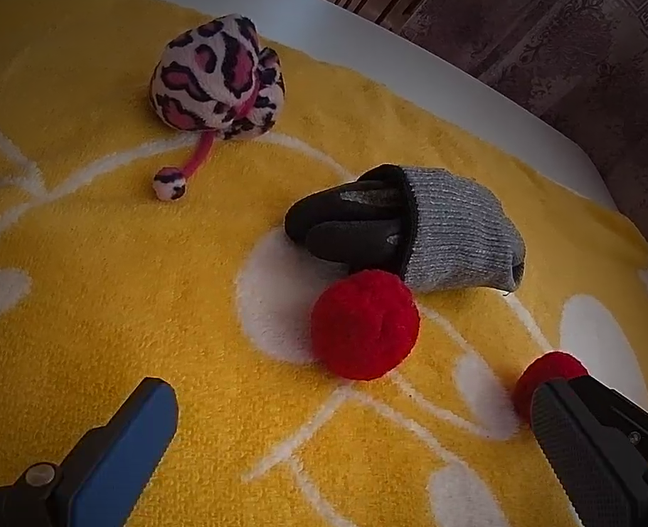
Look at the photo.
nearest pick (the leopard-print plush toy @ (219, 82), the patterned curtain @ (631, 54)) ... The leopard-print plush toy
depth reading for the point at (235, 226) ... 18 cm
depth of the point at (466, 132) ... 34 cm
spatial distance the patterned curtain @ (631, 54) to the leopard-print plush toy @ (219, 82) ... 60 cm
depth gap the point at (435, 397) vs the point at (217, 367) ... 4 cm
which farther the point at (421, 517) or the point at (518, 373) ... The point at (518, 373)
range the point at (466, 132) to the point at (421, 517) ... 30 cm
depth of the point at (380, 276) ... 16 cm
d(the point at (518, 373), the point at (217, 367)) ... 16 cm
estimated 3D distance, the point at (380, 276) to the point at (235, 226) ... 6 cm
